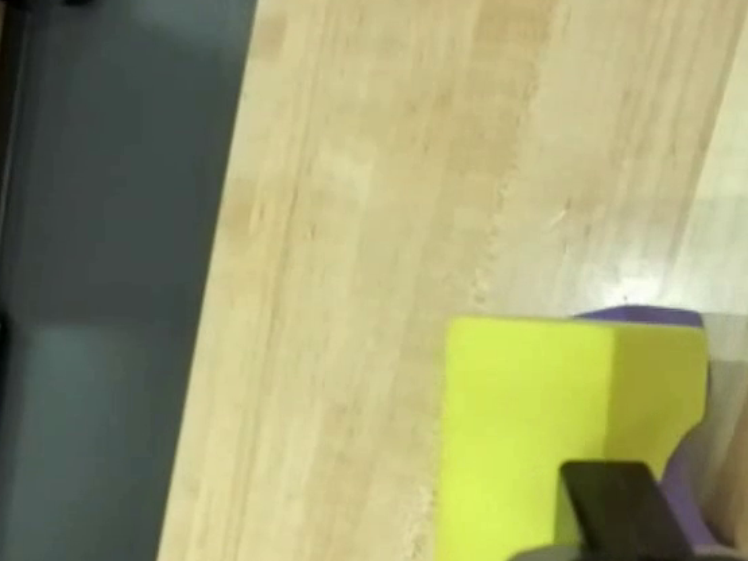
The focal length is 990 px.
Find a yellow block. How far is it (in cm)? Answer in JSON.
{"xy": [520, 433], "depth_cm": 17.7}
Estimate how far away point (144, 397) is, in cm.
217.7
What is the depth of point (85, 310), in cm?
232.0
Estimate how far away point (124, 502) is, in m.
2.233
